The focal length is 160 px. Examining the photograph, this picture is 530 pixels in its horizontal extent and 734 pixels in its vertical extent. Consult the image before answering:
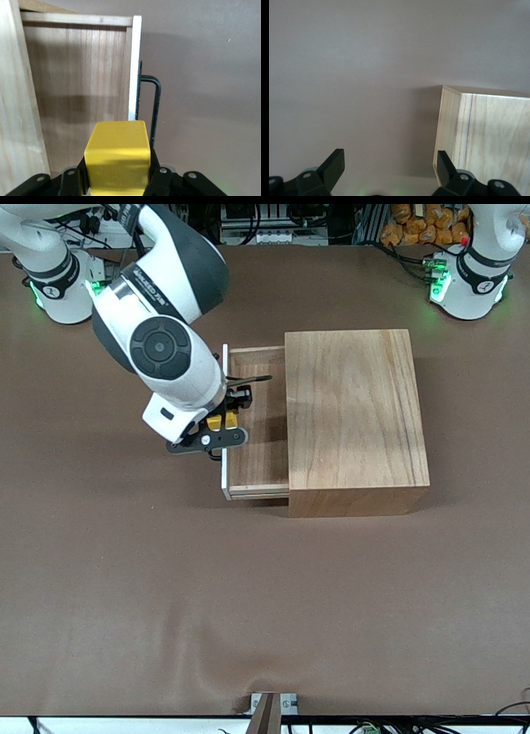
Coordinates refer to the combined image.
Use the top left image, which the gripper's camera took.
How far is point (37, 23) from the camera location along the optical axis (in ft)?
0.76

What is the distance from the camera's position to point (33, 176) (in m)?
0.11

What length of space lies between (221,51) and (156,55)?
14.1 cm

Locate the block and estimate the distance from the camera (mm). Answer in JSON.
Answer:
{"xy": [118, 159], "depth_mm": 114}

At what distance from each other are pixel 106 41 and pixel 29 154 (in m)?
0.20

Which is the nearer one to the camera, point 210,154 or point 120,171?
point 120,171

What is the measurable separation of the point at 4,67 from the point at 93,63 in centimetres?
11.2

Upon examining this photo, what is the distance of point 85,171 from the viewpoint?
0.401ft

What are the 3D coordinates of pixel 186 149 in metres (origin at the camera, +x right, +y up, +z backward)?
(0.155, -0.142, -0.441)

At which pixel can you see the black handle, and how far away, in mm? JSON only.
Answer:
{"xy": [154, 107], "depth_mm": 238}

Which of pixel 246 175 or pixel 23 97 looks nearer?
pixel 23 97

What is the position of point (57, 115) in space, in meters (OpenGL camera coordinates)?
(-0.137, -0.032, -0.293)

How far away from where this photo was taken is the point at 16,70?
0.18 m

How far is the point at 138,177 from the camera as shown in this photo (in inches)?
4.67

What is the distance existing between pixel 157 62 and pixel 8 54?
0.27 metres

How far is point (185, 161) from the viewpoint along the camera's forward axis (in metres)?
0.46

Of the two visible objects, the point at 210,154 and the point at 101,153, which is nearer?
the point at 101,153

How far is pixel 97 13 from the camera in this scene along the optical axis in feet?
1.10

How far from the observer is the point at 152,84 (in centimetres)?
38.1

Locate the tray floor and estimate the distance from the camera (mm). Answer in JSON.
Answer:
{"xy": [81, 94], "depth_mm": 271}
